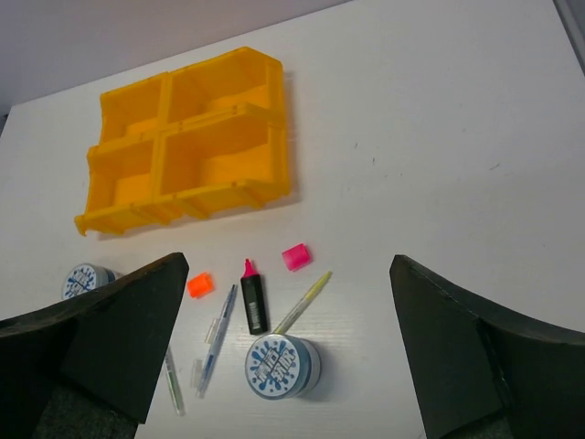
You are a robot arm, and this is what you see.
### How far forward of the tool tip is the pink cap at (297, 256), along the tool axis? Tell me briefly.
Approximately 17.7 cm.

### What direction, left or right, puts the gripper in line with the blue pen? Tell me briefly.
That's left.

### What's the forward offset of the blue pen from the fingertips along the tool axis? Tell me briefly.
10.6 cm or so.

